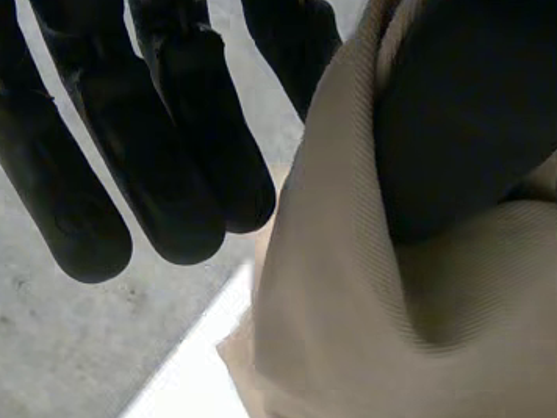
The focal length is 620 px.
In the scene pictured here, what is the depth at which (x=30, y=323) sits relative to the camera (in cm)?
58.3

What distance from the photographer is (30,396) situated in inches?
22.18

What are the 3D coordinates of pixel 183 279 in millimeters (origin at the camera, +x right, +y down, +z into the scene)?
(-108, 81, 695)

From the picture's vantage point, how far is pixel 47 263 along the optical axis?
609mm

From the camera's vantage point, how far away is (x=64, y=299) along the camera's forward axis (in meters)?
0.609

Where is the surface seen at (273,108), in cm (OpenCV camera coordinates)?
(-0.8, -13.3, 84.6)

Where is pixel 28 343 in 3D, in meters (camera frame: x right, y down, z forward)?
(-0.242, 0.130, 0.576)

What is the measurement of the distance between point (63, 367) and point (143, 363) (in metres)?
0.086

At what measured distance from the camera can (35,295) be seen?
59.3 cm

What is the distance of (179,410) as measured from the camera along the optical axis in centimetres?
50.7

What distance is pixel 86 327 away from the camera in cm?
61.5

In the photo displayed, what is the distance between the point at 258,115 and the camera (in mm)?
828

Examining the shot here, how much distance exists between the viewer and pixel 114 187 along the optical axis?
0.676 metres
